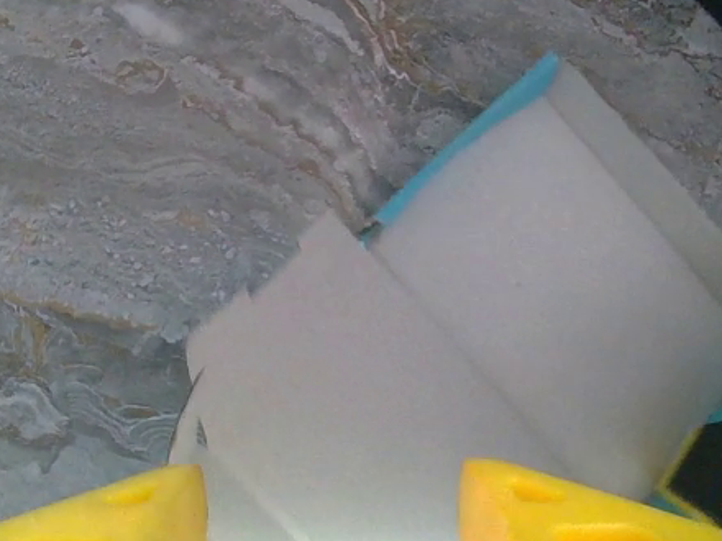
Find the depth of the spot at pixel (711,515). Answer in inches.
Answer:
10.4 inches
As seen in the photo, which lies farther from the camera: the spot at pixel (483,115) or the spot at pixel (10,227)?
Answer:
the spot at pixel (483,115)
Is the separation between the spot at pixel (424,143) and the camera under 20 inches? Yes or no?
Answer:
yes
Q: distance between the spot at pixel (10,227) and the spot at pixel (240,261), in inches?
Answer:
3.8 inches
Report the point-to-point distance between the spot at pixel (711,515) and the spot at pixel (560,109). Answer in inches.
Answer:
8.0 inches
